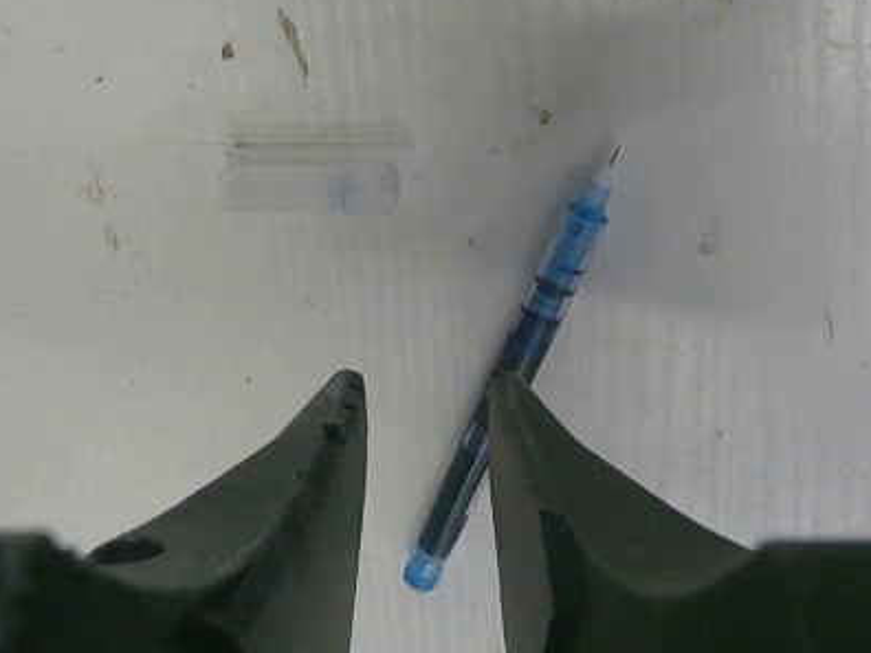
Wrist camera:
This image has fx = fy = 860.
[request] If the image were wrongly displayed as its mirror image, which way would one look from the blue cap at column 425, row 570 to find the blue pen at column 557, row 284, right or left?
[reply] left
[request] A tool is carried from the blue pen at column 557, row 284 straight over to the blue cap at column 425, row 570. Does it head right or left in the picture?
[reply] left
